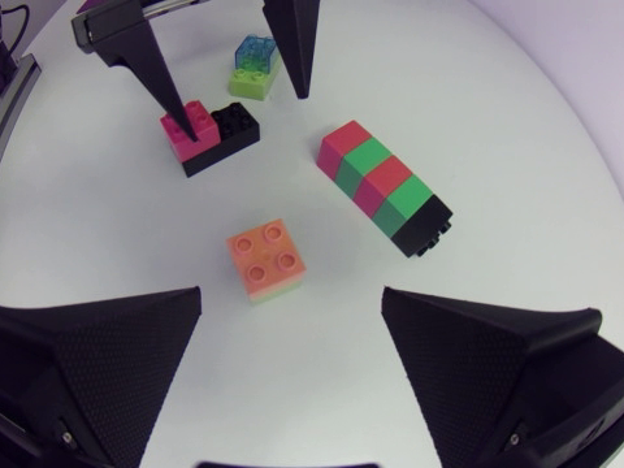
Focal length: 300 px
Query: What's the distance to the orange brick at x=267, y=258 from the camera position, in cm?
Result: 14.4 cm.
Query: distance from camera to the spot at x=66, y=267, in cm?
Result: 16.0 cm.
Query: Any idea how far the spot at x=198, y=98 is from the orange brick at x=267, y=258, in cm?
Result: 17.7 cm.
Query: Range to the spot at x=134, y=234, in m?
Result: 0.178 m.
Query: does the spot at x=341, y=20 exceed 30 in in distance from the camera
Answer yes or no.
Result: No.
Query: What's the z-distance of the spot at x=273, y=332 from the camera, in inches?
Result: 6.6 in.
